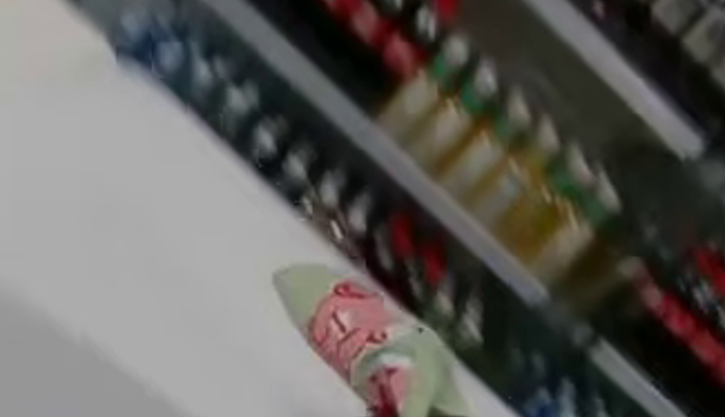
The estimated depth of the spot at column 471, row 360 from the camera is 137.4 centimetres.
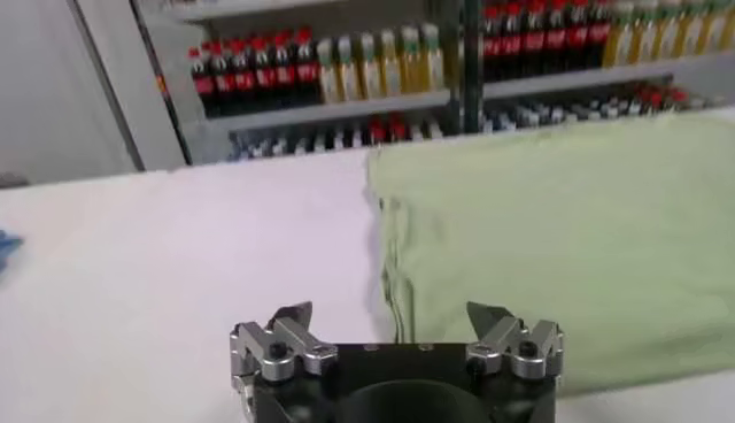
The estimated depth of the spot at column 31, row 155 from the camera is 199.1 centimetres.
